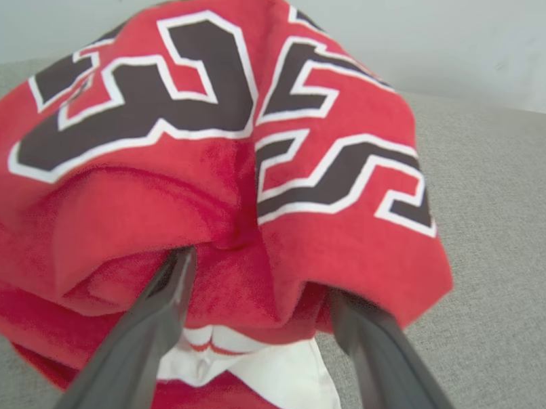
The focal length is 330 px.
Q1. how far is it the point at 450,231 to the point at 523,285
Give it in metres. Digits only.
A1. 0.06

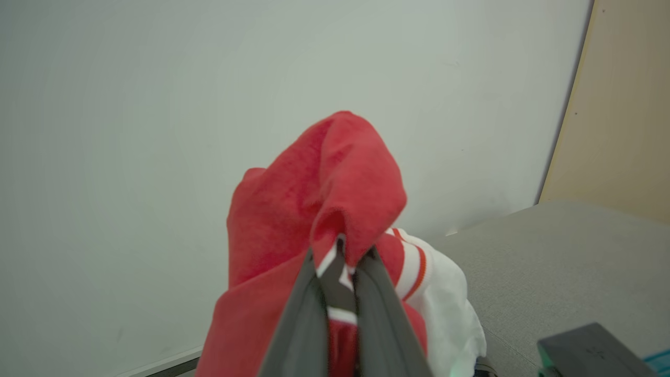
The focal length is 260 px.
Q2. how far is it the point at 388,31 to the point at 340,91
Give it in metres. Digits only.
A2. 0.22

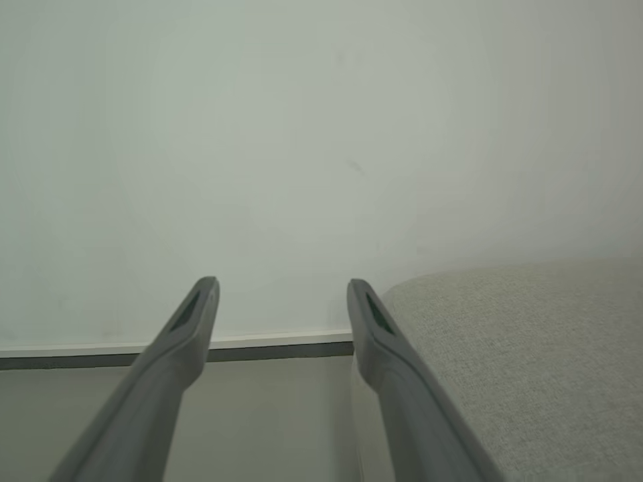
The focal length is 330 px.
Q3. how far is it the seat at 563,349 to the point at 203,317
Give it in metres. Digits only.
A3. 0.30

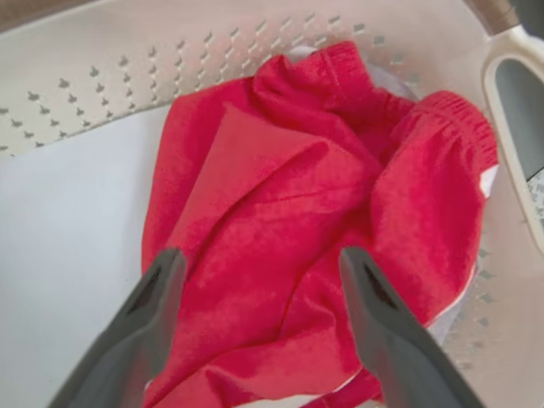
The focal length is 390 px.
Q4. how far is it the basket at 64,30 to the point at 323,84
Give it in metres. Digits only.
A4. 0.11

